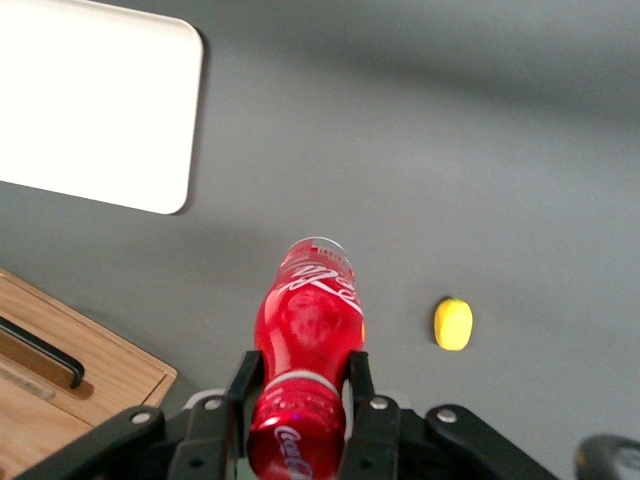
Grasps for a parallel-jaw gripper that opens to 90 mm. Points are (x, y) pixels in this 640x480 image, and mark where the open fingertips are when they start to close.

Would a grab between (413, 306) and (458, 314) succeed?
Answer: No

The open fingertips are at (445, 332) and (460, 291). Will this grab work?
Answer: No

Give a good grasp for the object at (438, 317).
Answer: [[427, 319], [473, 320]]

